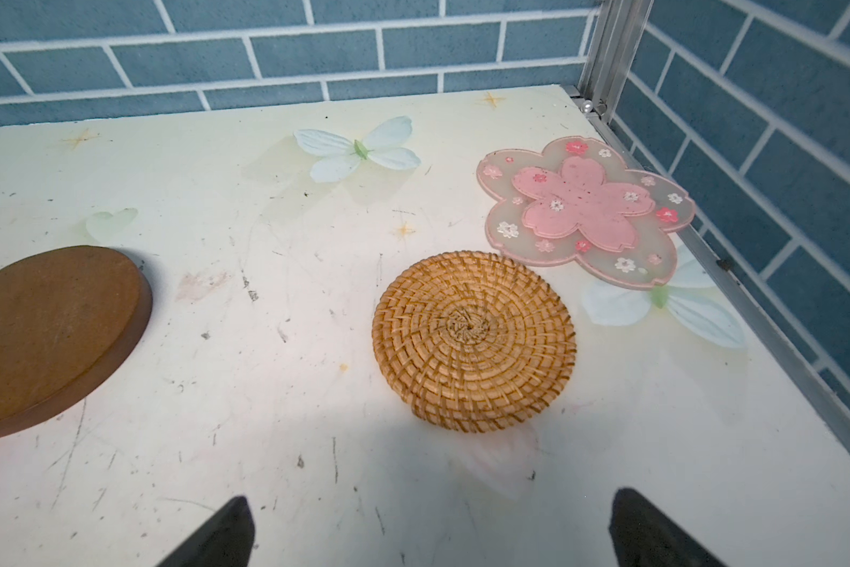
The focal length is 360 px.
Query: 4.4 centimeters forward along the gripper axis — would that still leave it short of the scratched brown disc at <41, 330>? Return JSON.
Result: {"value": true}
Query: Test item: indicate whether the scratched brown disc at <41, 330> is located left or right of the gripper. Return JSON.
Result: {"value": "left"}
